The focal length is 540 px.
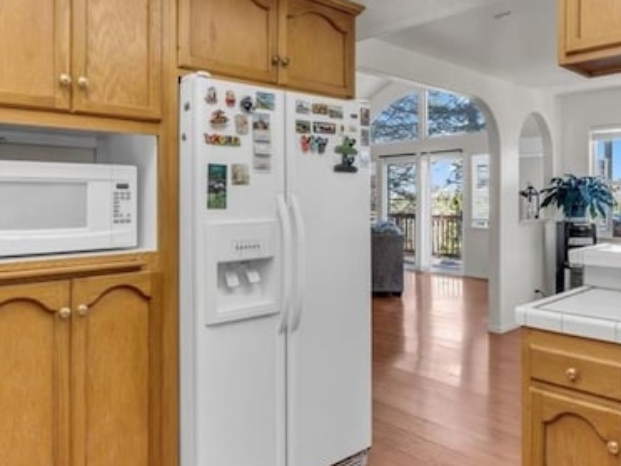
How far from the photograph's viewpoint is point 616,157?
6.23 m

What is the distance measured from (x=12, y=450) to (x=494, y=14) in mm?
3373

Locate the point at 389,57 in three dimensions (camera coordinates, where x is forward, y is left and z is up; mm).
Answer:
(4014, -607, 1339)

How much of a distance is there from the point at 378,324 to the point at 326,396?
3.11 metres

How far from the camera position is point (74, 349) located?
6.05 feet

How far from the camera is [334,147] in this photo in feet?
7.77

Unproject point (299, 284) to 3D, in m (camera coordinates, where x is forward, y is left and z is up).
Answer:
(2.25, 0.04, -0.21)

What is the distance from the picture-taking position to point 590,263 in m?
2.23

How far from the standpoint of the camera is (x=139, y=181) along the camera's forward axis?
6.78ft

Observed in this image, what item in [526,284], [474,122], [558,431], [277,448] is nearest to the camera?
[558,431]

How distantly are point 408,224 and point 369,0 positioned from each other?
6837 millimetres

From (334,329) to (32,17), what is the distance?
5.51ft

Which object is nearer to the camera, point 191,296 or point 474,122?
point 191,296

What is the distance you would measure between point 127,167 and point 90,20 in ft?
1.70

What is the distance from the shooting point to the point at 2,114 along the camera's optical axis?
1676mm

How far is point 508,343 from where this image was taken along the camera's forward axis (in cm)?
475

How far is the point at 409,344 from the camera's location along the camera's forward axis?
15.6 feet

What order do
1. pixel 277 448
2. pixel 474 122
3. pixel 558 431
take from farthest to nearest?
pixel 474 122
pixel 277 448
pixel 558 431

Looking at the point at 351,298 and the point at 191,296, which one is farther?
the point at 351,298

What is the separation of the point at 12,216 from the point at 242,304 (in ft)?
2.82

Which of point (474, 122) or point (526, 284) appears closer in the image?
point (526, 284)

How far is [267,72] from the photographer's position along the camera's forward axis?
2.30 metres

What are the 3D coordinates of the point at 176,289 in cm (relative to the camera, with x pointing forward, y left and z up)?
(209, 51, -21)
